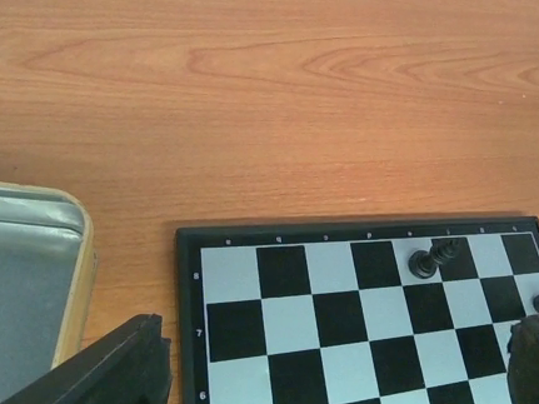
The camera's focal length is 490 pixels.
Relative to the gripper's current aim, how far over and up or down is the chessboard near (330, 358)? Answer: left by 0 centimeters / down by 15 centimeters
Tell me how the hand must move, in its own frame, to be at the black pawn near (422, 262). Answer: right by 5 centimeters / down by 12 centimeters / forward by 20 centimeters
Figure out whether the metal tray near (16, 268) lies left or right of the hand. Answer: left
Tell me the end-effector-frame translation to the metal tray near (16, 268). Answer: left by 17 centimeters / down by 9 centimeters / forward by 14 centimeters
